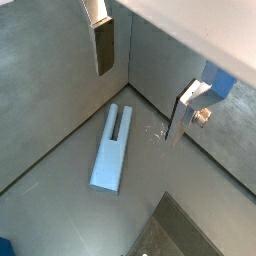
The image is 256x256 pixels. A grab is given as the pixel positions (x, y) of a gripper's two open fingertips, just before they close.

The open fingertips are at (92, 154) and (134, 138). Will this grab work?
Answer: Yes

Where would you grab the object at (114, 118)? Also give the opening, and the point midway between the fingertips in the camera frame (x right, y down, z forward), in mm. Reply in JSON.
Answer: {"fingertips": [[97, 141], [131, 150]], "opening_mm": 73, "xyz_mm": [-23, 26, 325]}

